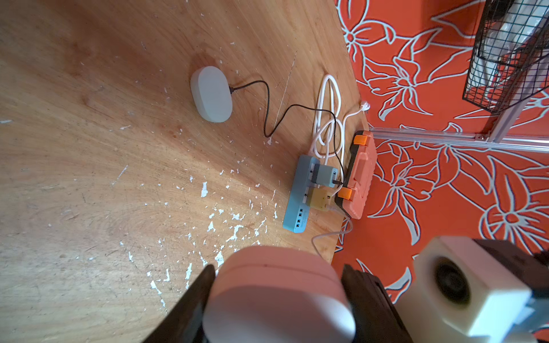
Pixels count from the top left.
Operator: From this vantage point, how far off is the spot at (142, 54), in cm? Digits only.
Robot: 18
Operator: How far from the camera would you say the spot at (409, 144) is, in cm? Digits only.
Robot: 82
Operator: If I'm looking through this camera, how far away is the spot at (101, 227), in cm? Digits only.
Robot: 18
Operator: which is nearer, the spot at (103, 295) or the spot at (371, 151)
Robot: spot at (103, 295)
